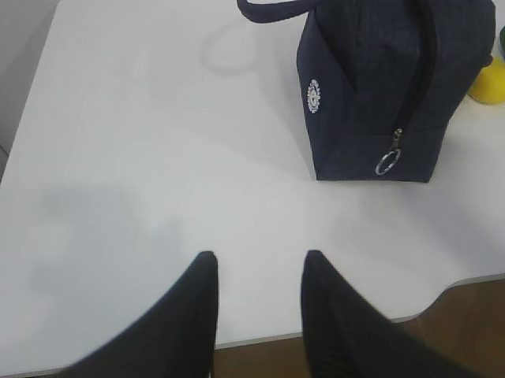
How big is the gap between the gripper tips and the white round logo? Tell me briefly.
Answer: 36.1 cm away.
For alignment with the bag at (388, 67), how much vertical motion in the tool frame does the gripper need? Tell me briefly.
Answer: You need 4.3 cm up.
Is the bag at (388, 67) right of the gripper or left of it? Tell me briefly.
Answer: The answer is right.
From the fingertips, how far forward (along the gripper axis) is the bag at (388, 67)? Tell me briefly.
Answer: Roughly 25.3 cm ahead of the tips.
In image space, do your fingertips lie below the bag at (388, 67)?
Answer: Yes.
